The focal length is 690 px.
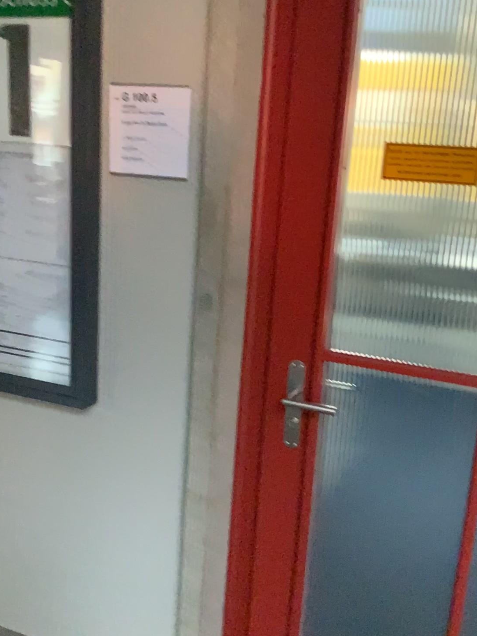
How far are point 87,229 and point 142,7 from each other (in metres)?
0.54

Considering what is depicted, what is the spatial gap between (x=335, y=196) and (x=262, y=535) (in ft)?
2.98

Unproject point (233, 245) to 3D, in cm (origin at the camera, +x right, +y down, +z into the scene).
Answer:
(-1, -17, 162)

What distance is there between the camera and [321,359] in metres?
1.68

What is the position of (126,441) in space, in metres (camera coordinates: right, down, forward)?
(-0.30, 0.33, 1.86)

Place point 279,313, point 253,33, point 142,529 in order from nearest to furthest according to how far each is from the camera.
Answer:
point 253,33 → point 279,313 → point 142,529

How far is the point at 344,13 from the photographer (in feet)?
4.83

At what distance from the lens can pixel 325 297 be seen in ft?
5.34

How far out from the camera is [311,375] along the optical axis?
5.55 feet

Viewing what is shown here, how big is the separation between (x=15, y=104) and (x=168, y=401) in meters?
0.86

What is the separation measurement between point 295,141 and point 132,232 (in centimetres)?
46

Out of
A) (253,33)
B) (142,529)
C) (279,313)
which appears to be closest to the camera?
(253,33)

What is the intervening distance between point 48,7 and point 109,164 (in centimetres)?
41

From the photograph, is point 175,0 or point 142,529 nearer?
point 175,0

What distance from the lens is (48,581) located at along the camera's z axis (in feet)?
6.83

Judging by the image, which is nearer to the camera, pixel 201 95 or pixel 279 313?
pixel 201 95

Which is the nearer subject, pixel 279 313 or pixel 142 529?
pixel 279 313

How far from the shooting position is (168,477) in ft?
6.05

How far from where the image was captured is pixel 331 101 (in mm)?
1522

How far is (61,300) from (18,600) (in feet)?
3.24

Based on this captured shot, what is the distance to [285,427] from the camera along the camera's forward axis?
1.75 meters

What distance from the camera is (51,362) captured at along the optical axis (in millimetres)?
1889

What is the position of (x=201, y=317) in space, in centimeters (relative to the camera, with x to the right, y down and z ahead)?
(-9, 0, 169)
